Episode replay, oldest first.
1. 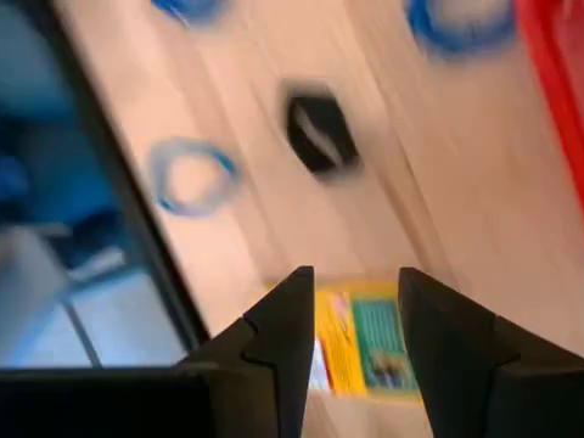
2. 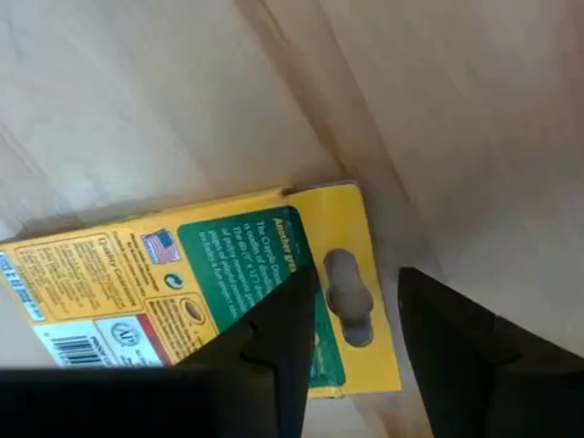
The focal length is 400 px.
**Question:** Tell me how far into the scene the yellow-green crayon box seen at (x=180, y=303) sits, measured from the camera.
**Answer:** 4.9 inches

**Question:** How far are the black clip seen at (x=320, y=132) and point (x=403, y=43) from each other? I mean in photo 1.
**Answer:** 2.4 inches

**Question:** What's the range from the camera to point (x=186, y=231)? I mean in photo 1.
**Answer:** 11.3 inches

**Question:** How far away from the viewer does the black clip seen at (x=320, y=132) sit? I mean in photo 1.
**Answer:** 8.6 inches

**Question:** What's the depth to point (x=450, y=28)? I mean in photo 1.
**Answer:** 6.9 inches

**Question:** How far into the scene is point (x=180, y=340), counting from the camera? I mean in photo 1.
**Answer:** 12.3 inches

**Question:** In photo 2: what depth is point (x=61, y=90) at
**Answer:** 4.2 inches

